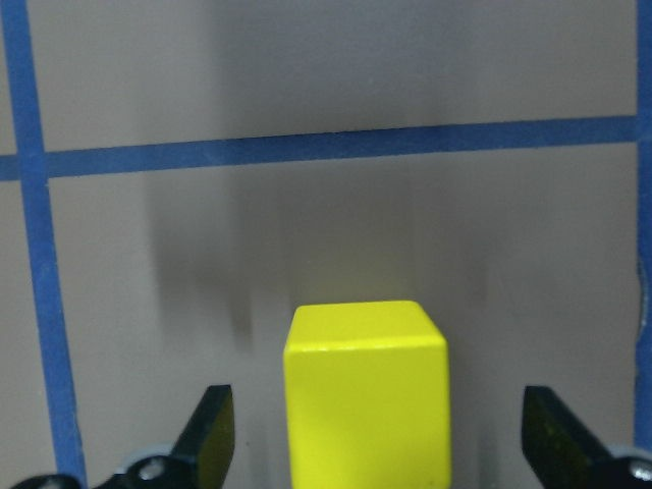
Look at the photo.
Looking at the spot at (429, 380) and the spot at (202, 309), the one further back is the spot at (202, 309).
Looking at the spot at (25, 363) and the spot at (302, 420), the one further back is the spot at (25, 363).
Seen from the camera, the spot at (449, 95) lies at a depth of 18 centimeters.
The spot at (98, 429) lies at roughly 19 centimeters from the camera.
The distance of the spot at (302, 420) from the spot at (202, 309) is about 7 centimeters.
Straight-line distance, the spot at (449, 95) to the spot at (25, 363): 20 centimeters.
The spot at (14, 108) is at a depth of 18 centimeters.
